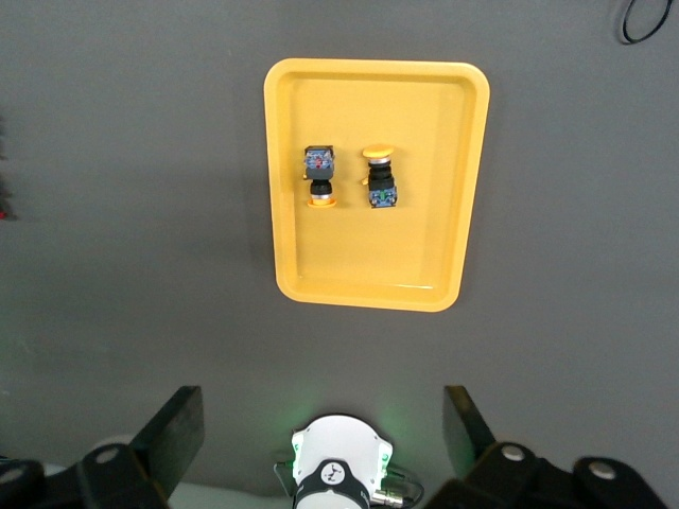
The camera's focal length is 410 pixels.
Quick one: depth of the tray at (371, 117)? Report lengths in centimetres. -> Its depth is about 51.9 centimeters.
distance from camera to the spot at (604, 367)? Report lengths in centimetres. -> 63.7 centimeters from the camera.
